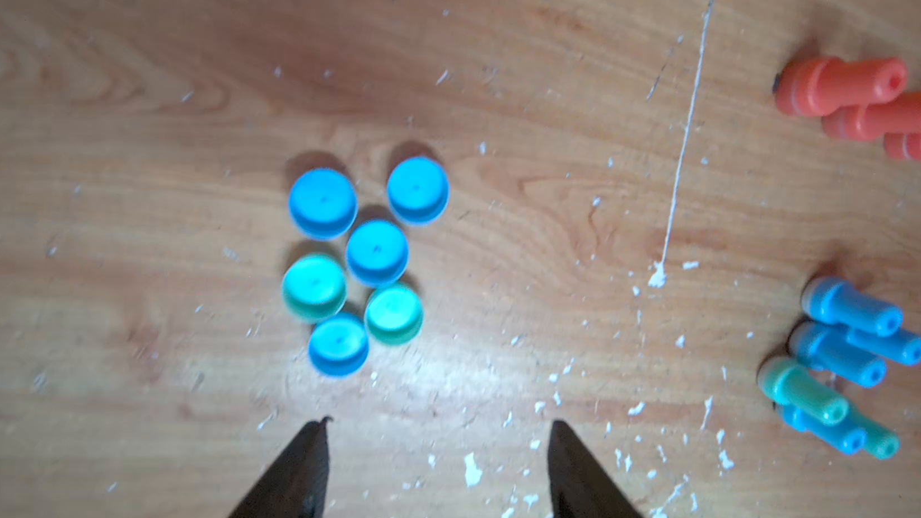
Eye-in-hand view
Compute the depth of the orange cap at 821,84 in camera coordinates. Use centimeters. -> 17.8
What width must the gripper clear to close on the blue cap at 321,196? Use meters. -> 0.027
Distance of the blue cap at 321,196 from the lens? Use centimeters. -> 15.2
